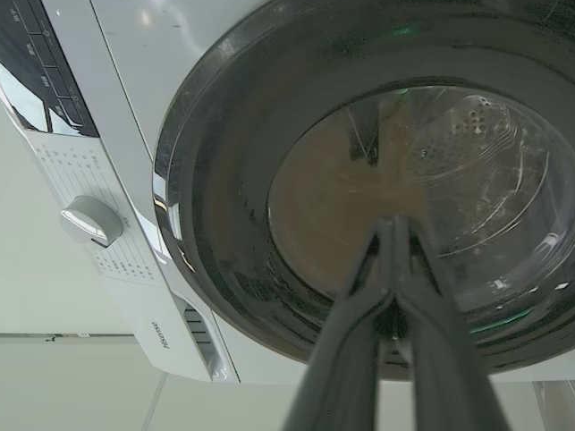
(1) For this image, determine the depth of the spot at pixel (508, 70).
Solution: 28.3 centimetres
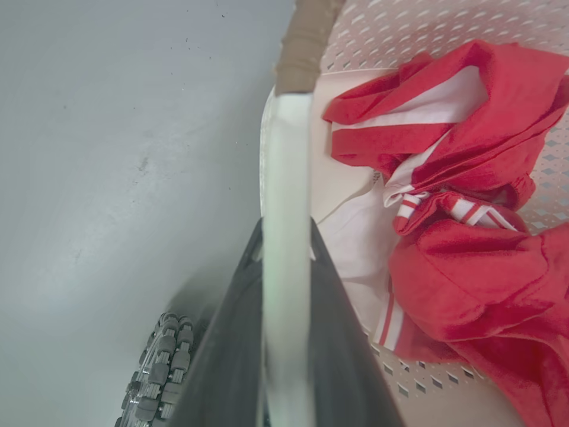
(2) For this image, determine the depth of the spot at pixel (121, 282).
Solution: 45.3 centimetres
